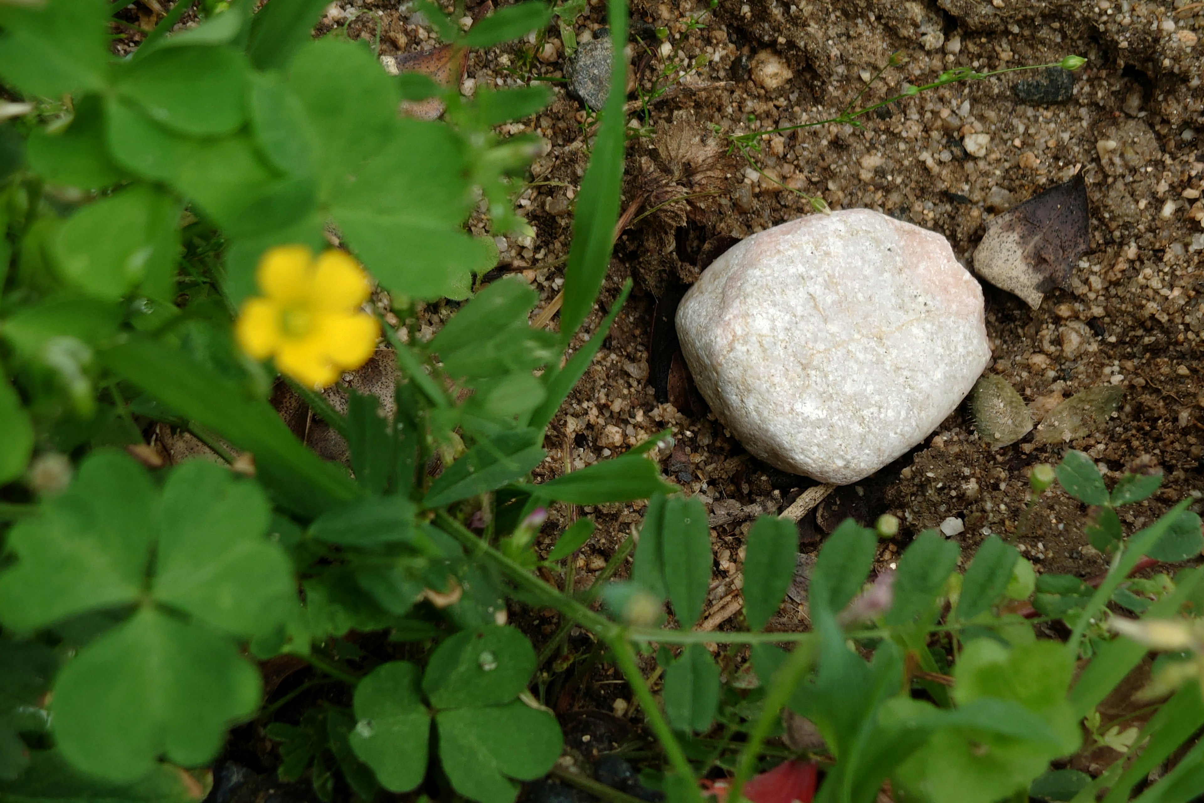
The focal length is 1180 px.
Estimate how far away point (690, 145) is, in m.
0.149
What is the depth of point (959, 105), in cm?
15.9
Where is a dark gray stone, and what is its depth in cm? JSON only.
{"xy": [591, 72], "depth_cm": 15.2}
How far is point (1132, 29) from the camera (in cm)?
15.2
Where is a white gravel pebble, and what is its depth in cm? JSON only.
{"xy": [833, 340], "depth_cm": 14.1}
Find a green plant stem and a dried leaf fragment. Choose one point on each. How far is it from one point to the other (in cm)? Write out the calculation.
Green plant stem: pixel (901, 96), depth ~ 14.7 cm
Dried leaf fragment: pixel (1037, 242), depth ~ 15.2 cm
Gap across the image ~ 2.6 cm
Depth gap = 15.2 - 14.7 = 0.5 cm
Straight-line distance = sqrt(gap across the image**2 + depth gap**2) = sqrt(2.6**2 + 0.5**2) = 2.6 cm
